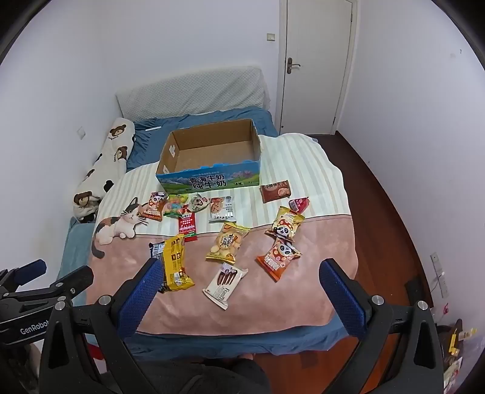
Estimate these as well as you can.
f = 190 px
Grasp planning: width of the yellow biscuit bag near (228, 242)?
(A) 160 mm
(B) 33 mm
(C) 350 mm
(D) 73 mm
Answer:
D
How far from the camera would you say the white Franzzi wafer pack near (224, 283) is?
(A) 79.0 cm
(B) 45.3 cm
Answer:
B
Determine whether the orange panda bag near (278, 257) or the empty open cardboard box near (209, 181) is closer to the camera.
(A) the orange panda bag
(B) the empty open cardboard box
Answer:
A
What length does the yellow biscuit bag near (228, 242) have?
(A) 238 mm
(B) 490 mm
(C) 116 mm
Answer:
C
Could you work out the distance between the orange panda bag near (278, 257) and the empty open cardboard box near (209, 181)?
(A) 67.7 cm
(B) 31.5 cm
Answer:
B
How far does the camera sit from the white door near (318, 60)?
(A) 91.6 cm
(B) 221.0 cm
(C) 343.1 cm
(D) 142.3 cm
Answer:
D
